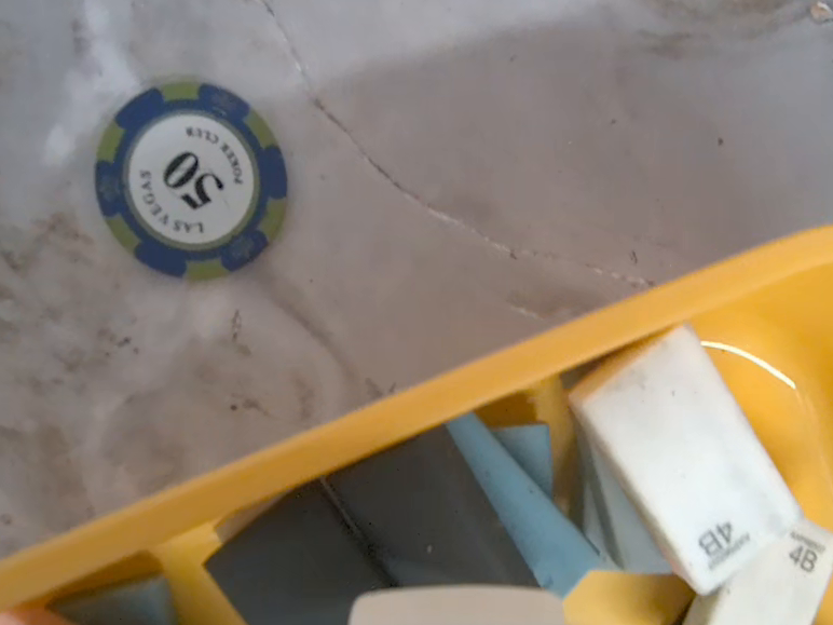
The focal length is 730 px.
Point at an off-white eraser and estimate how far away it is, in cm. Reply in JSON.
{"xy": [659, 416], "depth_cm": 13.2}
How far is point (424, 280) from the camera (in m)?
0.17
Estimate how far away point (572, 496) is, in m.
0.17
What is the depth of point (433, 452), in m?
0.13
